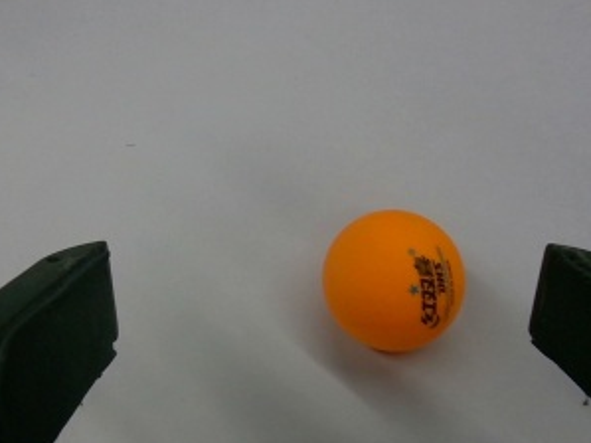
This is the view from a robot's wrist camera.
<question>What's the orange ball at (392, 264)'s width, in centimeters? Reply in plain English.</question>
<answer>The orange ball at (392, 264) has a width of 4 centimeters.</answer>
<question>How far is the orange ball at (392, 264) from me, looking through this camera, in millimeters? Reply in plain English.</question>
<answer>The orange ball at (392, 264) is at a depth of 107 millimeters.</answer>
